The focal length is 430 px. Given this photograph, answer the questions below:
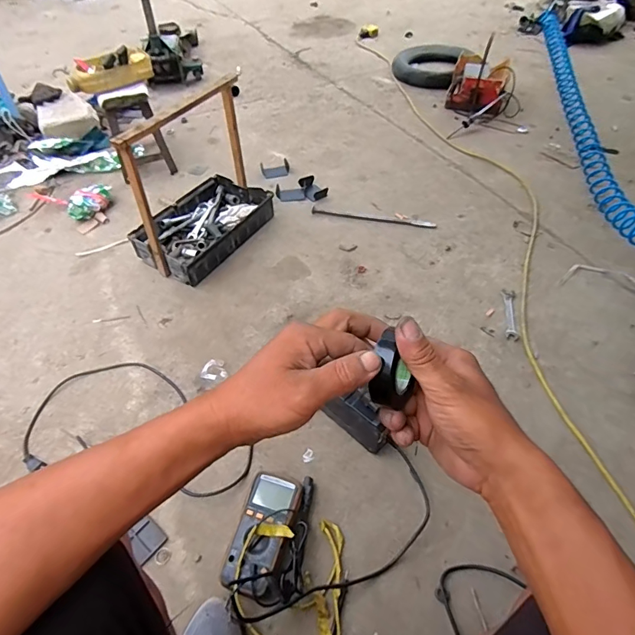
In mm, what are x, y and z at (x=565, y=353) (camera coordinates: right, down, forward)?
(504, 74, 873)

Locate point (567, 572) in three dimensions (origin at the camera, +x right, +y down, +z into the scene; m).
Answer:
(0.155, 0.158, 0.266)

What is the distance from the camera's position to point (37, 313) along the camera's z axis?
0.966m

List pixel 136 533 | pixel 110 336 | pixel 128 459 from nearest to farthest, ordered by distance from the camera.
pixel 128 459
pixel 136 533
pixel 110 336

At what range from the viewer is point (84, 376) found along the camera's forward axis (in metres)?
0.859

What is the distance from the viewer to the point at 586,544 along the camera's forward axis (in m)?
0.265

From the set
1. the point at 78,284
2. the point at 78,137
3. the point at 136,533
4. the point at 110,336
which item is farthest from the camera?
the point at 78,137

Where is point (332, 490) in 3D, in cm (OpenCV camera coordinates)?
(2.6, 30.3, 74.9)

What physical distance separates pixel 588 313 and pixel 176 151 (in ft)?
3.966

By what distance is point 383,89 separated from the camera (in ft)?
5.047

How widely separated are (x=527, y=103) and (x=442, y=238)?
0.693 m

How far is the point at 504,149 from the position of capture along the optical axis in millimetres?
1287

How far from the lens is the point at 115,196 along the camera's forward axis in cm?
118.7

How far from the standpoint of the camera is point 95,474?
262 mm

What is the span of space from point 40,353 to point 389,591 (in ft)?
2.662

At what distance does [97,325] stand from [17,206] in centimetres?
50.9

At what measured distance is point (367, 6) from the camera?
1968 mm

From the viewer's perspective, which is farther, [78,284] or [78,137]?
[78,137]

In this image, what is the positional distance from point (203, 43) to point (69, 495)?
2.003 m

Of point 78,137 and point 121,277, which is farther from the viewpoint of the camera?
point 78,137

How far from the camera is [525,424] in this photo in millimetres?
832

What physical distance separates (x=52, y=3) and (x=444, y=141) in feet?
6.835

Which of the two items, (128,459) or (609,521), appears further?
(609,521)
